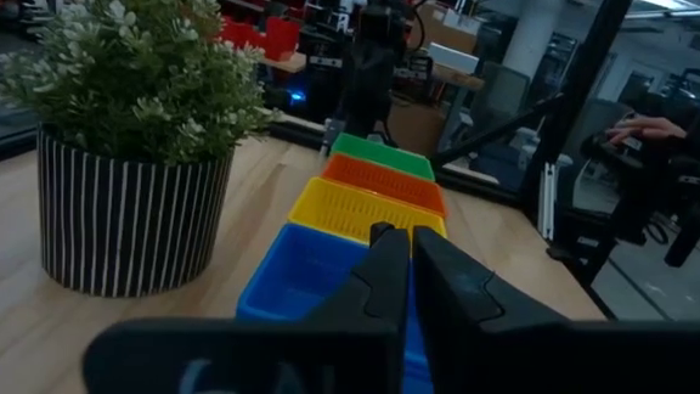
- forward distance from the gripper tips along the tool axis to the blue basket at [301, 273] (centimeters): 16.4
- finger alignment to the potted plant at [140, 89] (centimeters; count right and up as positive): (-16.5, 2.4)
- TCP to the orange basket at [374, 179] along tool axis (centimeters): 38.5
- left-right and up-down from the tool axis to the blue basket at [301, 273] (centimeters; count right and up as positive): (-7.1, -11.6)
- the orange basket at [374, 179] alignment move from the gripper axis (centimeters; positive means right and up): (-1.8, -12.0)
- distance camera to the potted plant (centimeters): 25.2
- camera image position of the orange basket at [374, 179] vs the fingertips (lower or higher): higher
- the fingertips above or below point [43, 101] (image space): below
